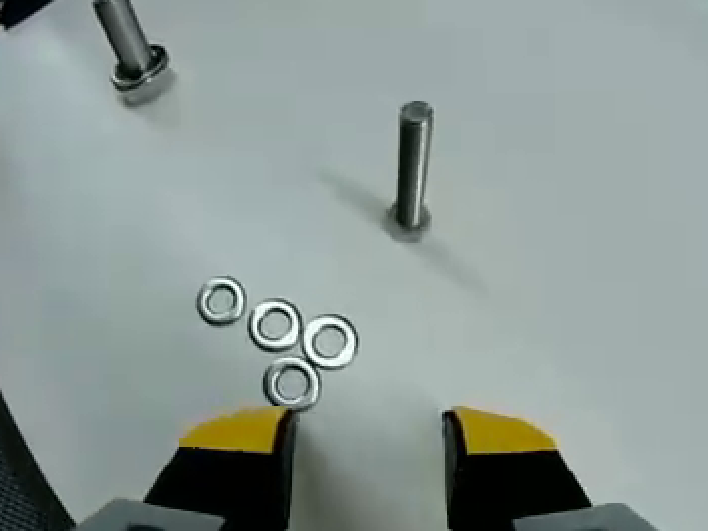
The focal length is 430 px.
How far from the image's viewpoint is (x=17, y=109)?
22.7cm

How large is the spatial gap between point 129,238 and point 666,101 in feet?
0.982

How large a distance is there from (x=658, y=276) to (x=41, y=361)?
26.5cm

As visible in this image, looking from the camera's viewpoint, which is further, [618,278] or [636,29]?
[636,29]

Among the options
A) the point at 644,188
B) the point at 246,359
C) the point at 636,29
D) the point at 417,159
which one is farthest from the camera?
the point at 636,29

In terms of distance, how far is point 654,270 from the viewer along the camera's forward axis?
0.146m

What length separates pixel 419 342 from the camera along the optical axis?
5.64 inches

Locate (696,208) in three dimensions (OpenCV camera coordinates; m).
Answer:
(0.169, -0.023, 0.157)

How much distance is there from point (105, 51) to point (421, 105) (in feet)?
0.873

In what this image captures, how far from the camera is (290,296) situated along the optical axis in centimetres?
15.4

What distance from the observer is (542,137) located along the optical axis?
180 mm

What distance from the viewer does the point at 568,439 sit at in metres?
0.124

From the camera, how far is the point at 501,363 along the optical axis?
0.138 meters

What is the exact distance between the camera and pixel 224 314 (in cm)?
15.1

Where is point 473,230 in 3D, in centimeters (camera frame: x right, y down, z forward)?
(4.7, -1.3, 16.0)

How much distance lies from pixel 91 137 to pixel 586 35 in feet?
1.030

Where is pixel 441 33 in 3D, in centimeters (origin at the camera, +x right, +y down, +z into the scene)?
(5.2, -13.5, 21.8)

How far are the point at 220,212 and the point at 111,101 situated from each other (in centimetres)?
12.6

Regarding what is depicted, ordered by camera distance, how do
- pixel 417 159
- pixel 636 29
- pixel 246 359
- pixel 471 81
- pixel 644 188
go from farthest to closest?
pixel 636 29, pixel 471 81, pixel 644 188, pixel 246 359, pixel 417 159

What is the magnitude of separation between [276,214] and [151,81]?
0.117 metres

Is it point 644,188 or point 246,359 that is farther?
point 644,188

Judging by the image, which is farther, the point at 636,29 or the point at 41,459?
the point at 636,29

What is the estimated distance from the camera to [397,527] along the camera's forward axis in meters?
0.116
